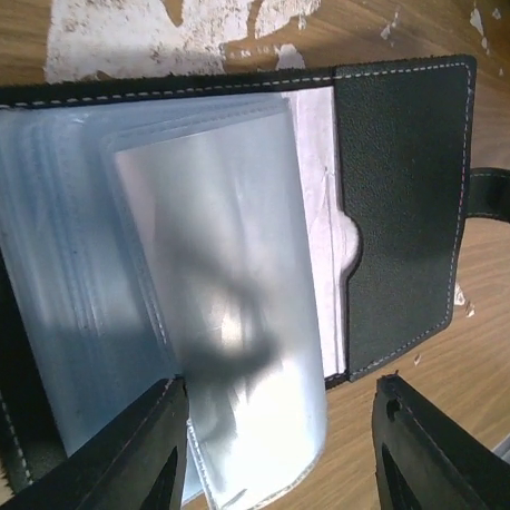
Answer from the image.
Query: Work out how far left or right the black cover at column 403, row 111 is from the claw. No need to be exact.
Result: Around 4 cm right.
Query: Along the direction of approach, how far does the black cover at column 403, row 111 lie ahead of the tips? No need to be exact.
Result: The black cover at column 403, row 111 is 7 cm ahead.
Query: camera view, up or down, to get the fingers pointed at the black cover at column 403, row 111
Result: Up.
